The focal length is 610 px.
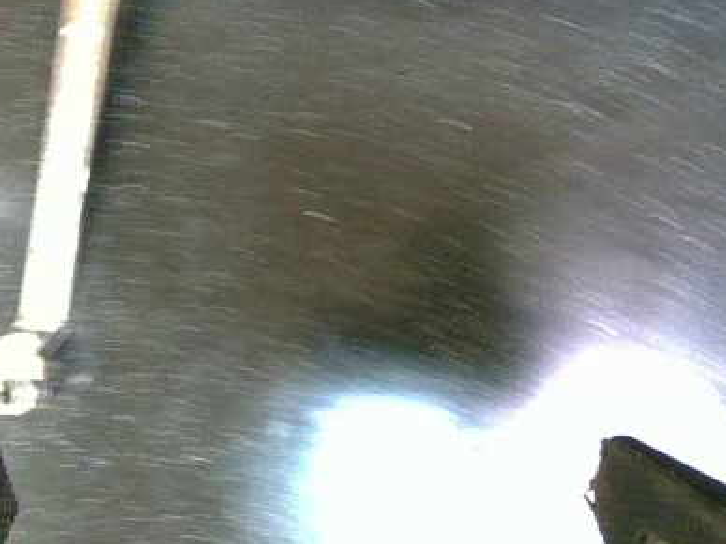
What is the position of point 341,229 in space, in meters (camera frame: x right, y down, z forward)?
(-0.008, -0.014, 0.200)

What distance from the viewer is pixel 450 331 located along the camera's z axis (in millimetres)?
197

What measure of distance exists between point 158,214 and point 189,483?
95mm

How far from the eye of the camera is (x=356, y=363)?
20.1cm

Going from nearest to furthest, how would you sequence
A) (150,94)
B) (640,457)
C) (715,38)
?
(640,457), (715,38), (150,94)

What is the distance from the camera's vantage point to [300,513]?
0.204m

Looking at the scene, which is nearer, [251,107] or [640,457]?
[640,457]

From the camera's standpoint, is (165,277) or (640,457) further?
(165,277)

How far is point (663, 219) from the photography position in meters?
0.189

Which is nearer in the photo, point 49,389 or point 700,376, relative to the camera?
point 700,376

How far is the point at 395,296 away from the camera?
19.9 centimetres

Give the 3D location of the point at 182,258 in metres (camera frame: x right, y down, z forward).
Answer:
(-0.063, -0.005, 0.207)

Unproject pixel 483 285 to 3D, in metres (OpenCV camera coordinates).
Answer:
(0.037, 0.004, 0.196)

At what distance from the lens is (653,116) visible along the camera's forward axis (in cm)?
18.8

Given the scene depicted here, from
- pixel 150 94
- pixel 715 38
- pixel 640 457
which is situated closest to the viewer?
pixel 640 457

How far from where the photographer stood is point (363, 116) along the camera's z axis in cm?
19.9

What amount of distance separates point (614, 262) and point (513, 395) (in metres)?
0.050

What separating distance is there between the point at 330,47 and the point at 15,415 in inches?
6.98

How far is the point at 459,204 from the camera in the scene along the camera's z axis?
196mm

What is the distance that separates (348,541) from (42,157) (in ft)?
0.571

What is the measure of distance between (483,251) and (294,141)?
71 mm

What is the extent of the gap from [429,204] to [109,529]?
0.532ft

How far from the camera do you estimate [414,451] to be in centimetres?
19.9
